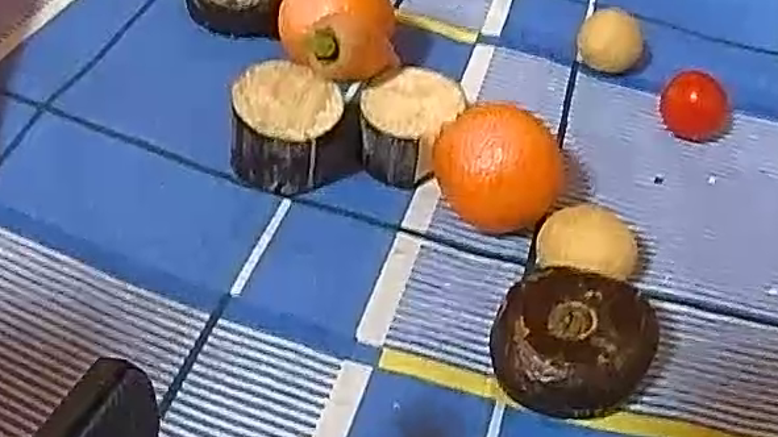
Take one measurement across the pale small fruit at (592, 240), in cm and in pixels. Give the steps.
Physical size ~ 2.9 cm
Edges: (538, 231), (639, 248)
Apparent size = sqrt((639 - 538)**2 + (248 - 231)**2) = 102 px
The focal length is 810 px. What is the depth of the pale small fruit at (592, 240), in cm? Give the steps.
Depth = focal length * physical size / apparent size = 810 * 2.9 / 102 = 23.0 cm
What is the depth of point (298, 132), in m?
0.229
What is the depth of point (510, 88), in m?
0.296
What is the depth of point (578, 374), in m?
0.185
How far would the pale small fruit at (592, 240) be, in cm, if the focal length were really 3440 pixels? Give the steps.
Depth = focal length * physical size / apparent size = 3440 * 2.9 / 102 = 97.8 cm
